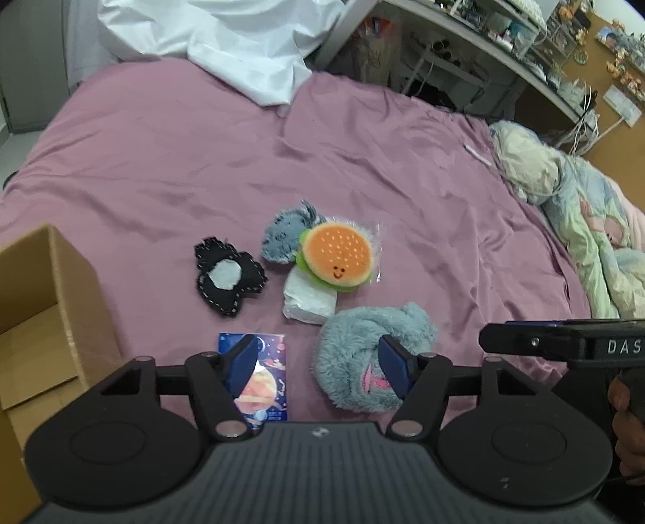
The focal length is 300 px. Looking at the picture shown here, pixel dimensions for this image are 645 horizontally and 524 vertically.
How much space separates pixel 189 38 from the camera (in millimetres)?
415

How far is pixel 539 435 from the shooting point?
0.046 m

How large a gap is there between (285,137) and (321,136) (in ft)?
0.197

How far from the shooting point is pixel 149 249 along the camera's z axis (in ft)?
0.798

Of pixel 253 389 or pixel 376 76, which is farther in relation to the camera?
pixel 376 76

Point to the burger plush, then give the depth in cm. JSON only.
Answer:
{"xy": [337, 255], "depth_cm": 22.3}

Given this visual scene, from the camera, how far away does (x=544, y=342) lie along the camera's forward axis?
11.9cm

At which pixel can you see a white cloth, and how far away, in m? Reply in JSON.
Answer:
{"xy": [226, 44], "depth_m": 0.462}

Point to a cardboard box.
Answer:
[48,306]

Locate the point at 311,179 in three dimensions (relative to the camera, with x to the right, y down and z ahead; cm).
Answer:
(-0.9, -10.3, 33.9)

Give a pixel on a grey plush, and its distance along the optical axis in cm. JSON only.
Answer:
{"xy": [363, 343], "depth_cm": 18.9}

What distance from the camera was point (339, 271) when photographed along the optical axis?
22.0cm

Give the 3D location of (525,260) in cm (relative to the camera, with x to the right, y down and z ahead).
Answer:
(33.0, -1.3, 40.0)

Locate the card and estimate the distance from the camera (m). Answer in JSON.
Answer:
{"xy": [266, 375], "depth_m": 0.206}

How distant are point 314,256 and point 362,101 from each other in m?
0.392

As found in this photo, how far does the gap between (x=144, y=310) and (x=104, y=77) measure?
0.465m

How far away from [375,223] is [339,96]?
0.284m

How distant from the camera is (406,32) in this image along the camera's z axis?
740 mm

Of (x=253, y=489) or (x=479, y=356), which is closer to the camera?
(x=253, y=489)

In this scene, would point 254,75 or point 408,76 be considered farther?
point 408,76

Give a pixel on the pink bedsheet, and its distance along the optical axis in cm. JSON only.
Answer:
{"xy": [403, 169], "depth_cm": 39.6}

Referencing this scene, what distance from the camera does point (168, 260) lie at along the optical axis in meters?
0.245

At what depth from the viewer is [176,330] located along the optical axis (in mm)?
219
